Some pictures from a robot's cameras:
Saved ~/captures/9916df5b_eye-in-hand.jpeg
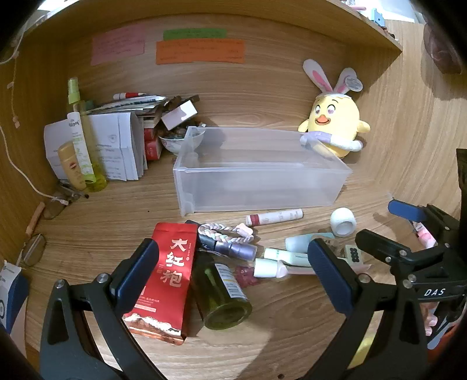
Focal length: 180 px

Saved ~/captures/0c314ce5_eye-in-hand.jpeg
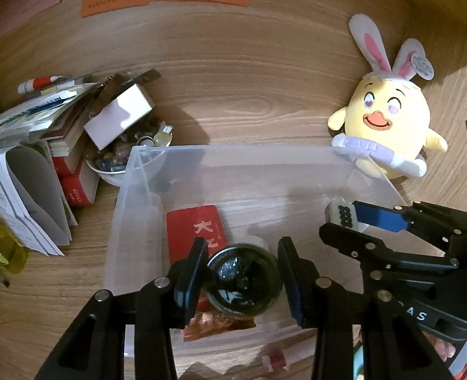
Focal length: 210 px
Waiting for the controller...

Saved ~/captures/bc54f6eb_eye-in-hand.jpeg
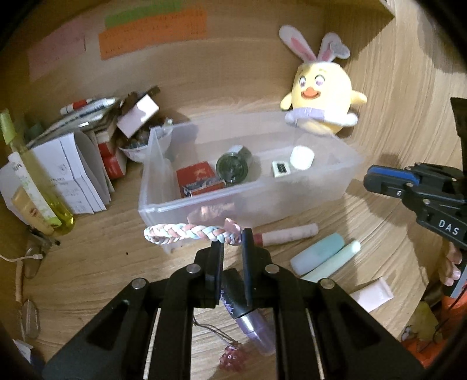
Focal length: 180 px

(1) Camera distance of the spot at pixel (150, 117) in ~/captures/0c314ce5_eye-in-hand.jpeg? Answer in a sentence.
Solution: I'd say 23.5 centimeters.
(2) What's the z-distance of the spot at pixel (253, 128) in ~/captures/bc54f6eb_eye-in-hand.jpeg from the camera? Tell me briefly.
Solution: 28.7 centimeters, roughly.
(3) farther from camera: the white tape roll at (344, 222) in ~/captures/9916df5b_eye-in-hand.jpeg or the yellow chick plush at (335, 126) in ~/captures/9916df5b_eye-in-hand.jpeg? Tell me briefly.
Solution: The yellow chick plush, by depth.
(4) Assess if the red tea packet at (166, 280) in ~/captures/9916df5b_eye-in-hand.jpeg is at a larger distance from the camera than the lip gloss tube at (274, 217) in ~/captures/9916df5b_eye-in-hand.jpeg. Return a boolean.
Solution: False
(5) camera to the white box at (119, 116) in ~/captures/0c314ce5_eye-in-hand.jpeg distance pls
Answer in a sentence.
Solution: It's 17.6 centimeters away.
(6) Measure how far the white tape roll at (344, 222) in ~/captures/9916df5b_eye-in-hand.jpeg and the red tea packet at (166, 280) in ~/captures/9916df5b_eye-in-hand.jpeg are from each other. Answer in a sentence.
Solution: It's about 22.8 centimeters.
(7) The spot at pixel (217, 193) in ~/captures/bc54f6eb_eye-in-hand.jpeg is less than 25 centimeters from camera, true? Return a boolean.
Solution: True
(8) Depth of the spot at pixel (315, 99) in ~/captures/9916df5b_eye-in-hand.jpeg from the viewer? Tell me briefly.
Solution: Looks like 41.0 centimeters.
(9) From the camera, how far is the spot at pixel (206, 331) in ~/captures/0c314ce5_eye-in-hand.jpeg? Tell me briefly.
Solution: Around 11.8 centimeters.
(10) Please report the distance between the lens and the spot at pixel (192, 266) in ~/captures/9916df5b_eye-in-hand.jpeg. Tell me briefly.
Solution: Depth: 16.3 centimeters.
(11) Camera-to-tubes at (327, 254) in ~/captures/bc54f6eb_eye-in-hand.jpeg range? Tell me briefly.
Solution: Looks like 16.3 centimeters.
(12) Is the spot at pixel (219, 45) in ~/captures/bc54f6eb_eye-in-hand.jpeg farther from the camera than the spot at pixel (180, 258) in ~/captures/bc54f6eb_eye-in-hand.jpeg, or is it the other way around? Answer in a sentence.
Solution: The spot at pixel (219, 45) in ~/captures/bc54f6eb_eye-in-hand.jpeg lies farther out.
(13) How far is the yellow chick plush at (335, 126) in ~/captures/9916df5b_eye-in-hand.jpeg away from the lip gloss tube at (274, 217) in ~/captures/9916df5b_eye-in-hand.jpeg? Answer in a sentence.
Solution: It's about 28.8 centimeters.
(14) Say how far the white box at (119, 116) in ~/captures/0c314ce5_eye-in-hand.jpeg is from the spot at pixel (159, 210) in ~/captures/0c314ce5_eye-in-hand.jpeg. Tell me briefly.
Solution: Around 10.6 centimeters, point to point.
